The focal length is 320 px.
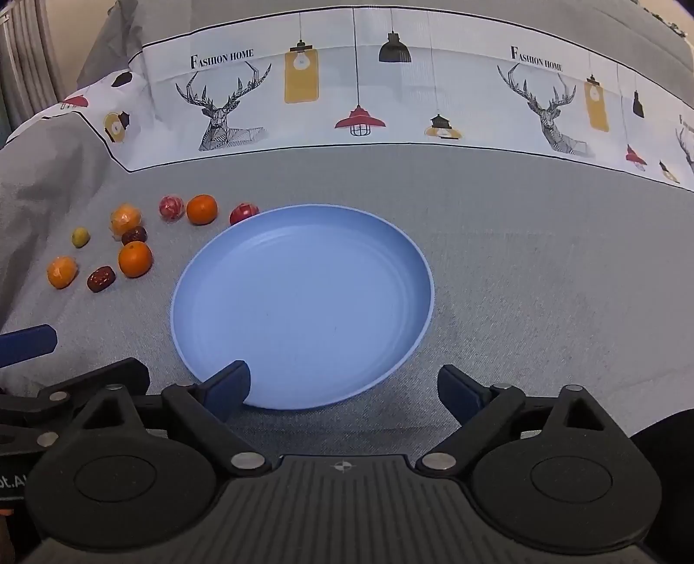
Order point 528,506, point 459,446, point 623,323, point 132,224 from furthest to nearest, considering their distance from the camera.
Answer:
1. point 132,224
2. point 623,323
3. point 459,446
4. point 528,506

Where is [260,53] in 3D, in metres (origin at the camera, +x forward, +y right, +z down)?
(0.470, -0.155, -0.441)

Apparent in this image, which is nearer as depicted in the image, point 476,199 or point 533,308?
point 533,308

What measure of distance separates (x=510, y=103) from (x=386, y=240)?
453 millimetres

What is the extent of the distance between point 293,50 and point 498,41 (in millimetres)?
391

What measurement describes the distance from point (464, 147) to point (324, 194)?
252mm

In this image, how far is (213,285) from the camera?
26.5 centimetres

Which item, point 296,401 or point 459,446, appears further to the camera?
point 296,401

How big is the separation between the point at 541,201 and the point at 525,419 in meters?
0.370

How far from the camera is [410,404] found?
0.196 m

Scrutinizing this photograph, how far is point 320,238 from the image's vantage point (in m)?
0.301

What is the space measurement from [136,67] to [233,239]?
57.3 centimetres

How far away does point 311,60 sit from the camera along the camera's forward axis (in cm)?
47.4

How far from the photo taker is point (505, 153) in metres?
0.438

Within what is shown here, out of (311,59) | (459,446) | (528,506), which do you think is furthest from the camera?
(311,59)

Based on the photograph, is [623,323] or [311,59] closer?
[623,323]

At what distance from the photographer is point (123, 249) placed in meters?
0.279

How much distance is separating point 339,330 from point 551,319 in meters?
0.177

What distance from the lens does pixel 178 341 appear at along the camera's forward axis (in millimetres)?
204

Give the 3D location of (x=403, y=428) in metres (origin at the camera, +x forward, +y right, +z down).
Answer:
(0.185, 0.036, 0.084)

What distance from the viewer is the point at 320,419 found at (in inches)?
7.58

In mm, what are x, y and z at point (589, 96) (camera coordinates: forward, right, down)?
(448, 522, -415)

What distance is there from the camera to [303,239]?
0.302m
